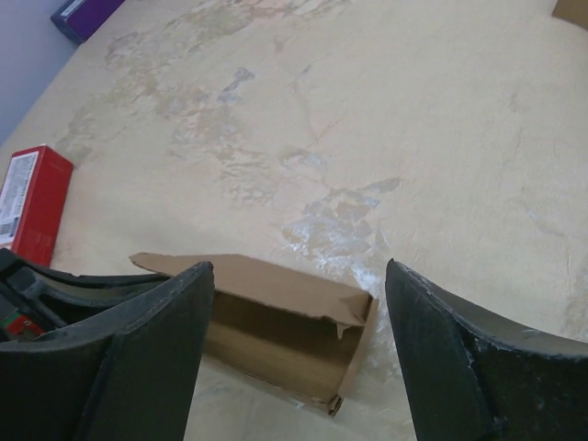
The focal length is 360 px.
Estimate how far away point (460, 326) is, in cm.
8.1
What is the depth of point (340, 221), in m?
0.320
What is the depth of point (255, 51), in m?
0.460
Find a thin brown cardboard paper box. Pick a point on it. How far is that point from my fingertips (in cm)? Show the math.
Where the fingertips would meet: pixel (297, 269), depth ≈ 14.9 cm
Thin brown cardboard paper box: pixel (290, 328), depth ≈ 28.7 cm
Forward = object depth − fingertip depth = 28.7 − 14.9 = 13.8 cm
Right of the fingertips ≈ -0.7 cm
Down from the fingertips ≈ 6.3 cm
Straight-line distance = √(forward² + right² + down²) = √(13.8² + (-0.7)² + 6.3²) = 15.2 cm
